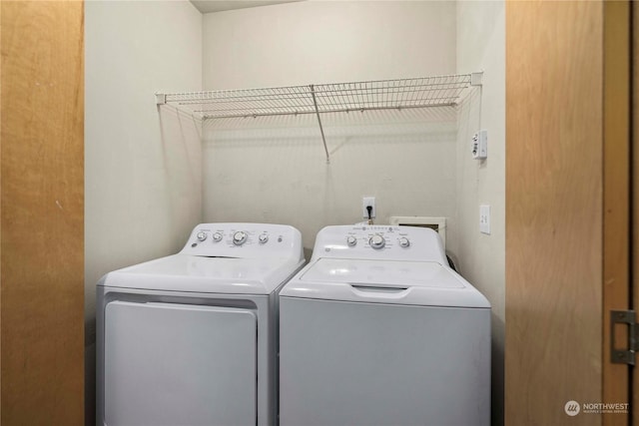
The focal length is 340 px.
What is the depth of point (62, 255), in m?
1.029
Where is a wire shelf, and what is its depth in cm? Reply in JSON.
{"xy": [323, 97], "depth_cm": 178.6}
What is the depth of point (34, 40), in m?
0.948
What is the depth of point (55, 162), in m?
1.005
